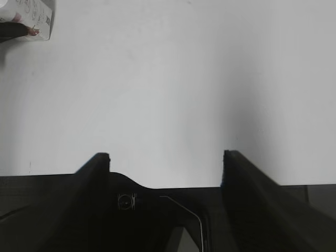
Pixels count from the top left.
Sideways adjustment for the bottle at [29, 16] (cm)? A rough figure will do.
18 centimeters left
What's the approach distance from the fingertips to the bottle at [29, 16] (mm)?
approximately 290 millimeters
